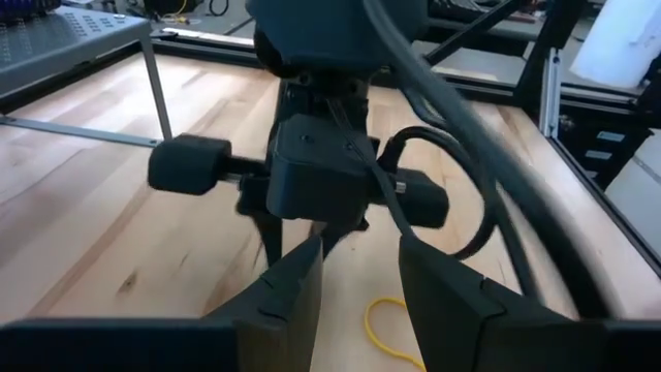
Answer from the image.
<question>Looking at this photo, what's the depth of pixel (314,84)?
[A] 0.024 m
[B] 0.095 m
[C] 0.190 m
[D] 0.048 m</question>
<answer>C</answer>
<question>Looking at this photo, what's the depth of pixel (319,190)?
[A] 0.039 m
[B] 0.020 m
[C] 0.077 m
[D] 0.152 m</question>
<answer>D</answer>
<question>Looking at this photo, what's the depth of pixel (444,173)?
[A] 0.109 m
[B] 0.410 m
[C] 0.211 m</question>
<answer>B</answer>
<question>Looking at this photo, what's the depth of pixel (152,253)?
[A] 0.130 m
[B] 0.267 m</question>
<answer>B</answer>
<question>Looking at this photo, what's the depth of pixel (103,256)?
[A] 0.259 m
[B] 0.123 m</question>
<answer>A</answer>
